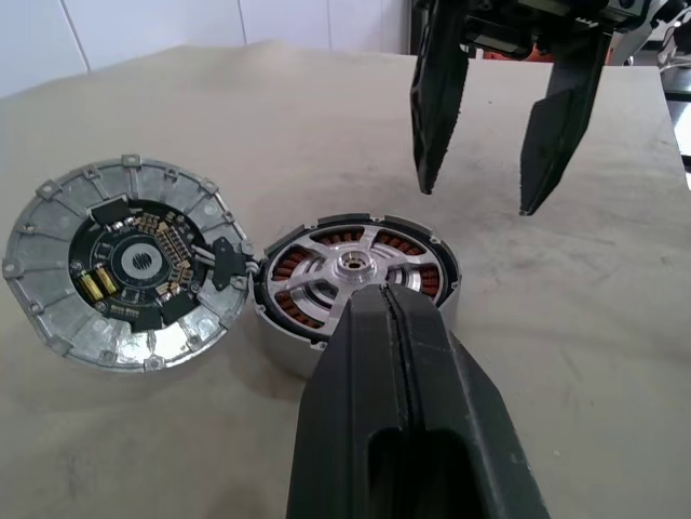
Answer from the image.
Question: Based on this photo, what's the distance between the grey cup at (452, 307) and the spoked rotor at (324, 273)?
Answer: 54 mm.

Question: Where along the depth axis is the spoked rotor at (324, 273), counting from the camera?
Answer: 176 mm.

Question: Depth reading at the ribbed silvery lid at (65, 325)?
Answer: 146 mm.

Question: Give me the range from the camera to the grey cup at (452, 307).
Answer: 171 mm.

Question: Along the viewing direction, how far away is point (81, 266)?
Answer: 151 mm.

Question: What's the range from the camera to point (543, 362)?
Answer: 171 mm.

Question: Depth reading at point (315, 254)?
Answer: 189 mm.

